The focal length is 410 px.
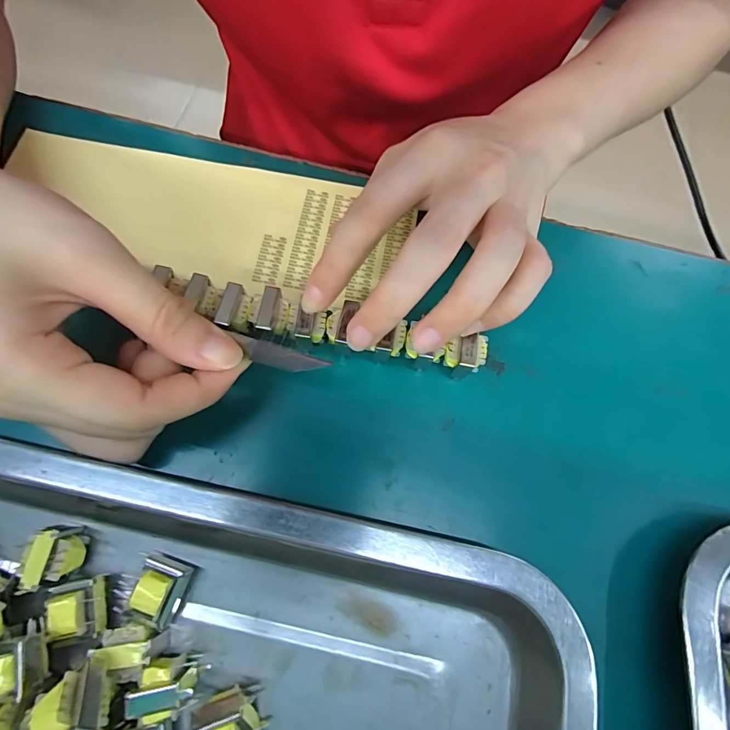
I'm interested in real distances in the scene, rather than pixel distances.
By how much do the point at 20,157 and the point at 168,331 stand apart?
6.67 inches

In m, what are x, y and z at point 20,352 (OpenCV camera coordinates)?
(-0.095, -0.003, 0.112)

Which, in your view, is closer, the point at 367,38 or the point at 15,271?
the point at 15,271

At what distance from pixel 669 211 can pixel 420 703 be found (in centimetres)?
79.3

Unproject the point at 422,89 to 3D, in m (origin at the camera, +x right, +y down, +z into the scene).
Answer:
(0.033, -0.159, 0.234)

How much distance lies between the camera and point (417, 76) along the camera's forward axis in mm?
229

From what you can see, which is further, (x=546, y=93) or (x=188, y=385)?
(x=546, y=93)

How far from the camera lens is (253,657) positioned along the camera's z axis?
0.152 m

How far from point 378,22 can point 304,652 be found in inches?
11.49

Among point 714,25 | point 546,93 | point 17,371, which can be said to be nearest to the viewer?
point 17,371

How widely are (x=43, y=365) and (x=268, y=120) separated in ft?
0.918

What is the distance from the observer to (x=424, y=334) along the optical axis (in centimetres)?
14.7

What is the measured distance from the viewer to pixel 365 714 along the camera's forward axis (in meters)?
0.148

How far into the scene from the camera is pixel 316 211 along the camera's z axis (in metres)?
0.215

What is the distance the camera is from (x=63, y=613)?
0.139 metres

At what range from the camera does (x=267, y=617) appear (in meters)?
0.156

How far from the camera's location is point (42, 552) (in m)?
0.143

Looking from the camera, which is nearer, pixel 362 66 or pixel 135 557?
pixel 135 557

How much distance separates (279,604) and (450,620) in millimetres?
67

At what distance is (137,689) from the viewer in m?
0.132

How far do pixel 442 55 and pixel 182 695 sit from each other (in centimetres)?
30.4

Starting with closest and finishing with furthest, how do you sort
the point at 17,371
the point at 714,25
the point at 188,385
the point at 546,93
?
the point at 17,371, the point at 188,385, the point at 546,93, the point at 714,25

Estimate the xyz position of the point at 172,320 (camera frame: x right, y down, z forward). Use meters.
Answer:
(-0.066, -0.015, 0.139)
